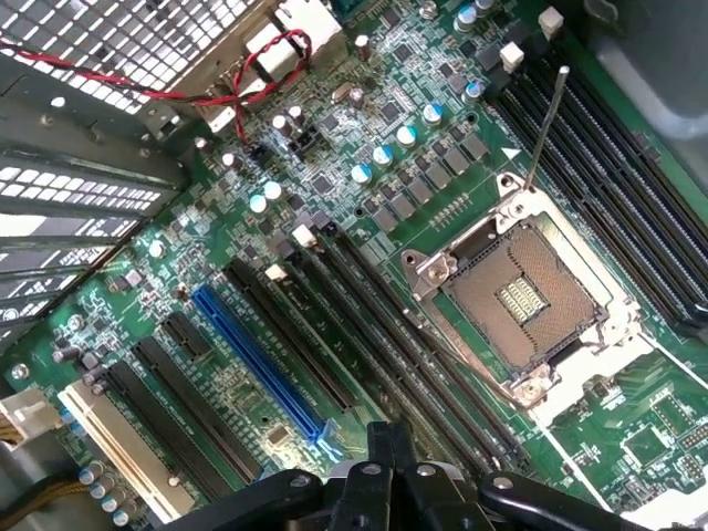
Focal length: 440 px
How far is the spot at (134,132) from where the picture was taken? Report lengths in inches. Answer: about 7.1 inches
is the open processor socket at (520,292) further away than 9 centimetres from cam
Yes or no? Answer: yes
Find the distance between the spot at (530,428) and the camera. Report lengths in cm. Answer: about 20.9 centimetres
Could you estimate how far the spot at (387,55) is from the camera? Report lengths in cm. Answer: about 20.0 centimetres
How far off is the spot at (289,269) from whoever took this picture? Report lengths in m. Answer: about 0.204 metres
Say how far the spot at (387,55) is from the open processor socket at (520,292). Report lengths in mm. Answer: about 126 millimetres
